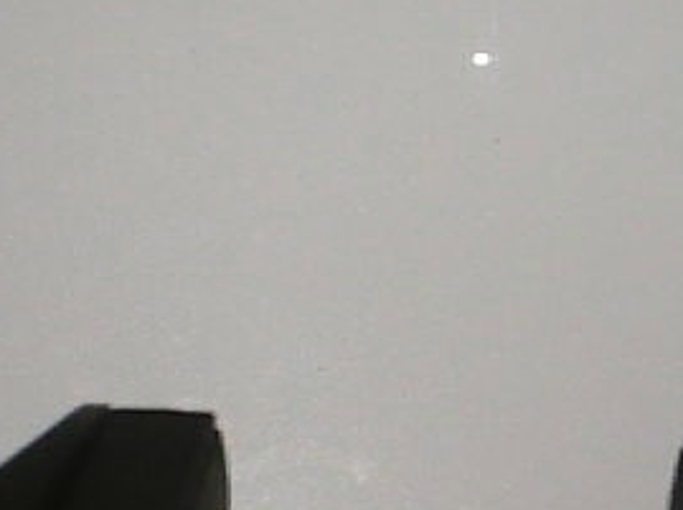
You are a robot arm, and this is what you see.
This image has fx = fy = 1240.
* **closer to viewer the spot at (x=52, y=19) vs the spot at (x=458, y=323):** spot at (x=458, y=323)
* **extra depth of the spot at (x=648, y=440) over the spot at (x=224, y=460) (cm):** 35.8
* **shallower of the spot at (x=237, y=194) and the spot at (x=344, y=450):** spot at (x=344, y=450)
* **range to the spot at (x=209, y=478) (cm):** 10.8
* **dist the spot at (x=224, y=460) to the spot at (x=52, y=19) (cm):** 60.9
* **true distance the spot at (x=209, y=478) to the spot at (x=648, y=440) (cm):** 39.3
